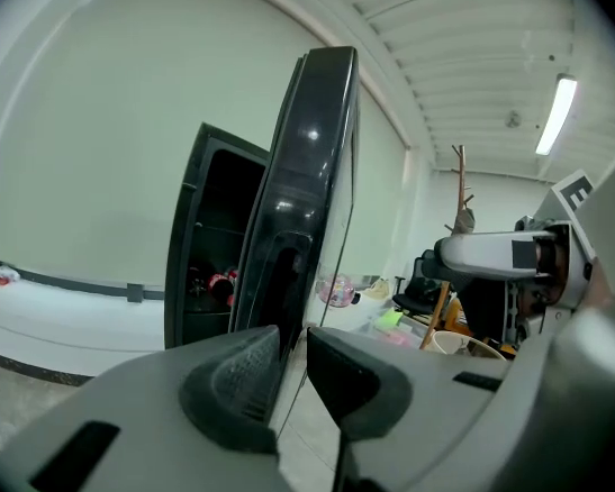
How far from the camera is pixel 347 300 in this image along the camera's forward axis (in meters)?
1.40

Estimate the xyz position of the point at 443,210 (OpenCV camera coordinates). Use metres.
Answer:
(2.469, -0.624, 2.637)

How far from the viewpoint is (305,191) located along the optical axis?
0.331ft

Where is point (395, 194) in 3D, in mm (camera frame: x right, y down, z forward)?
(1188, -681, 2130)

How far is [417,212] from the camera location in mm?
2297

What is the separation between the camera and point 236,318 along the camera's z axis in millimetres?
102

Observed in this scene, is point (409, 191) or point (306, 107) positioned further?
point (409, 191)

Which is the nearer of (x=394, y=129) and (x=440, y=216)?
(x=394, y=129)

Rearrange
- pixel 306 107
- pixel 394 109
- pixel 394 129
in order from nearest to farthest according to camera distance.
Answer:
1. pixel 306 107
2. pixel 394 109
3. pixel 394 129

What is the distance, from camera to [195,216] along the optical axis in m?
0.23

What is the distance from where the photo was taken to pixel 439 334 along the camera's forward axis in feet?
3.43

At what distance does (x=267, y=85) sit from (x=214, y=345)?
1227 millimetres

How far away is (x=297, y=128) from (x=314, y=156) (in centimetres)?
2.3

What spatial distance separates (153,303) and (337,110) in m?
1.06

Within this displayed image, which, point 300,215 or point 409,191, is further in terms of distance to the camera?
point 409,191

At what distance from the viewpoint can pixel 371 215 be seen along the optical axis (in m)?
1.78

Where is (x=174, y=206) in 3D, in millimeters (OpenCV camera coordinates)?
(-600, -182, 630)

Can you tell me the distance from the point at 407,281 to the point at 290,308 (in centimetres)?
276.4

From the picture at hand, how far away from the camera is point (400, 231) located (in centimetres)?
224.5

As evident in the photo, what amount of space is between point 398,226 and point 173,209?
2.51m

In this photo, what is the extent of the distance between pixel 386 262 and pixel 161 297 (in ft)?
8.17

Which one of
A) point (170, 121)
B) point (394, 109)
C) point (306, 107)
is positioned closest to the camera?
point (306, 107)

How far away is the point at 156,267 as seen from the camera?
0.62 m
